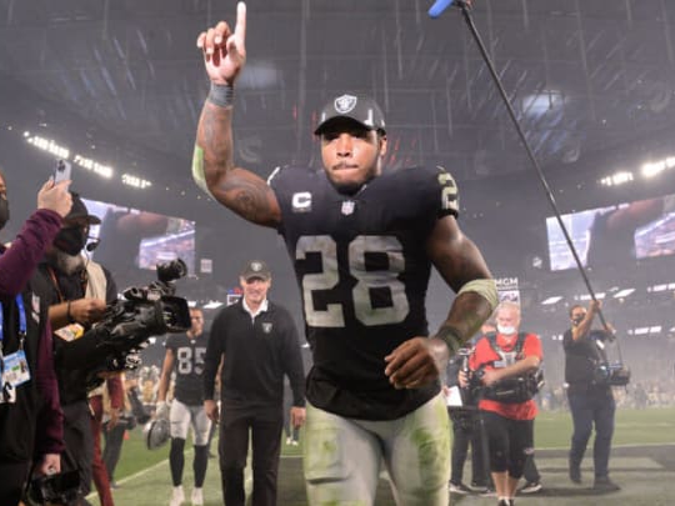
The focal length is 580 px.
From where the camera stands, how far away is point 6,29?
18.9 m

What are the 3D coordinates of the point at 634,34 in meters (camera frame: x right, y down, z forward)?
(9.79, -7.23, 19.62)

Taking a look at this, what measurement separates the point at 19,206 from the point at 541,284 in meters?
28.0

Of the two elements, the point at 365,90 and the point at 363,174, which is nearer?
the point at 363,174

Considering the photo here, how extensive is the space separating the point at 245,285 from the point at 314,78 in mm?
16925

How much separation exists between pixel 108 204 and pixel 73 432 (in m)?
26.3

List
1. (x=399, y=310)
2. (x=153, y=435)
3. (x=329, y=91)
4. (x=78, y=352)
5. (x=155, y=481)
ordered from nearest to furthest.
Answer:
(x=399, y=310) < (x=78, y=352) < (x=153, y=435) < (x=155, y=481) < (x=329, y=91)

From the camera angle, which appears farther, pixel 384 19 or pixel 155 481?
pixel 384 19

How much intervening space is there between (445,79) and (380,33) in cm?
382

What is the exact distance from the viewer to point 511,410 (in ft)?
22.4

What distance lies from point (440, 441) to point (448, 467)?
0.12 m

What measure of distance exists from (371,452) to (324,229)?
916 mm

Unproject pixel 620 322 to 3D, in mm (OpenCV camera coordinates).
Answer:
(18080, 4477, 37975)

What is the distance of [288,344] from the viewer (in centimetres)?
588

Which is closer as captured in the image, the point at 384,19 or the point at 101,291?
the point at 101,291

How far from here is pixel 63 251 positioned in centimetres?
385

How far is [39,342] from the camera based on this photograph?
97.1 inches

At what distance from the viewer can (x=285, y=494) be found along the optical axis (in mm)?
7574

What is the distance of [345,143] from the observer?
8.22 ft

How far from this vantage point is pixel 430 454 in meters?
2.29

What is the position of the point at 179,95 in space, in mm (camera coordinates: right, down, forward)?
(-6294, -6262, 22955)

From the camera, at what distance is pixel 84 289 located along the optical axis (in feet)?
13.2

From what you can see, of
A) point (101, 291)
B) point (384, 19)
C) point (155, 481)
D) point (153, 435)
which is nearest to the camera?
point (101, 291)
